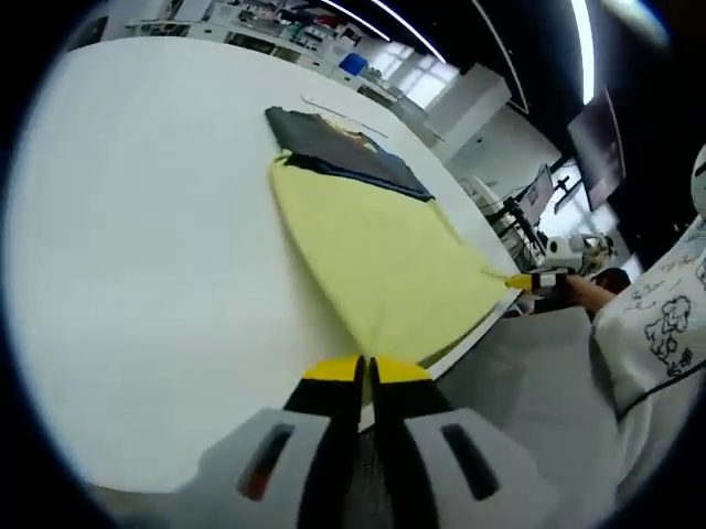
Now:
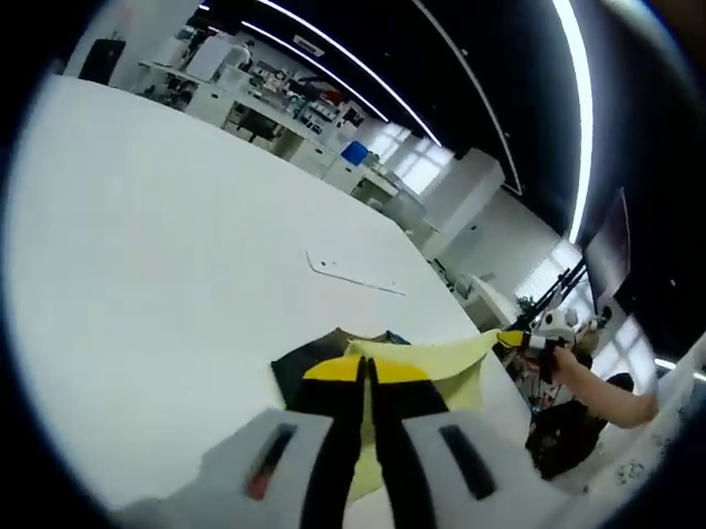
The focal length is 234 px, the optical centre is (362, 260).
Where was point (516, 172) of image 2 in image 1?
[522, 90]
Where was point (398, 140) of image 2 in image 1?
[401, 57]
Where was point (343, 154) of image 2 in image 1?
[341, 66]
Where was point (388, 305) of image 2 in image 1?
[371, 134]
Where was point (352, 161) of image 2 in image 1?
[350, 71]
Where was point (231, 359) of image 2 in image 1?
[242, 115]
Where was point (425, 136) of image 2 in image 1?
[428, 52]
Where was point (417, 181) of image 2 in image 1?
[422, 95]
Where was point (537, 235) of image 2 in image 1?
[544, 154]
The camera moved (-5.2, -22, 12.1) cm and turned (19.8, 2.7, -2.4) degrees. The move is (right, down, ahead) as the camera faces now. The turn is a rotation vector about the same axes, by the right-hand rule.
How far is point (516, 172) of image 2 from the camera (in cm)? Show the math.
Same point in image 1: (522, 90)
Lens distortion: too large to triangulate
Estimated depth ~ 351.0 cm
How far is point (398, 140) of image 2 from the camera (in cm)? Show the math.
Same point in image 1: (401, 57)
Lens distortion: too large to triangulate
Estimated depth ~ 601.6 cm
